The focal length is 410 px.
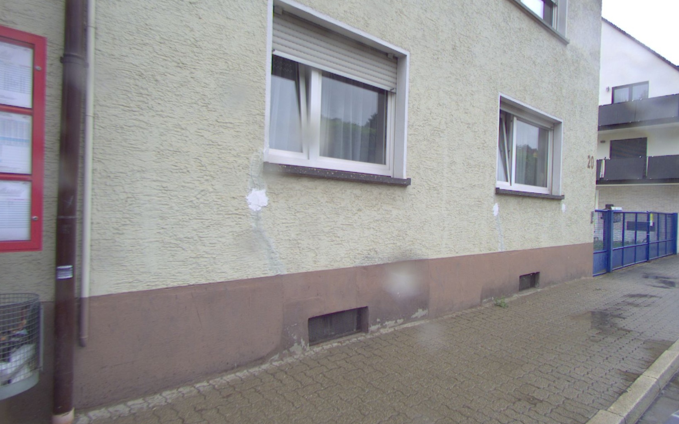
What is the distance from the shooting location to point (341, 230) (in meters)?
4.06

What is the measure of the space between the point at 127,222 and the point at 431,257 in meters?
3.42

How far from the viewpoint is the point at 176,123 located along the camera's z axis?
9.94 ft

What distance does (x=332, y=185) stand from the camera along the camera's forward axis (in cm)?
396

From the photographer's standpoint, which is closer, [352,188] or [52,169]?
[52,169]

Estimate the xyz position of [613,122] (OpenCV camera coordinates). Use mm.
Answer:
(14636, -4584, 21534)

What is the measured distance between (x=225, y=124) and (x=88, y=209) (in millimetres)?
1118

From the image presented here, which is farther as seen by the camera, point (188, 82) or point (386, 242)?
point (386, 242)

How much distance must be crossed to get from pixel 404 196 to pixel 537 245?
3.54 meters

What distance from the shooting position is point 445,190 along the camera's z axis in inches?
204

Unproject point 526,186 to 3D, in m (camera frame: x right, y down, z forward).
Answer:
(3.28, -0.44, 7.13)

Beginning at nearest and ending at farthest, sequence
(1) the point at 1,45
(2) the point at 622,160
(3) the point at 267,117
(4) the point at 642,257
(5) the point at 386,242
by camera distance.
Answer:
(1) the point at 1,45 → (3) the point at 267,117 → (5) the point at 386,242 → (4) the point at 642,257 → (2) the point at 622,160

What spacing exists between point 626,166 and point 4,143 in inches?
993

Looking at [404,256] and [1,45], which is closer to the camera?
[1,45]

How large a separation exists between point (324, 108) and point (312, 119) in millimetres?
435

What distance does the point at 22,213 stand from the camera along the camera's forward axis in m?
2.16

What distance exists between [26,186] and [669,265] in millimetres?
14281

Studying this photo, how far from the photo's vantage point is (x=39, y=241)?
2.52 meters

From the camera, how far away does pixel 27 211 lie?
7.17 ft

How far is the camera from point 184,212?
307 centimetres

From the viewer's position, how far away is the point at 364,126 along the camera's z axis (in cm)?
493

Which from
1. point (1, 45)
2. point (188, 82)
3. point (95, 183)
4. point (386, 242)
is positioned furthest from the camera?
point (386, 242)

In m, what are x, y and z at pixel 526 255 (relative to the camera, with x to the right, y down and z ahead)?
(3.04, 0.69, 6.63)
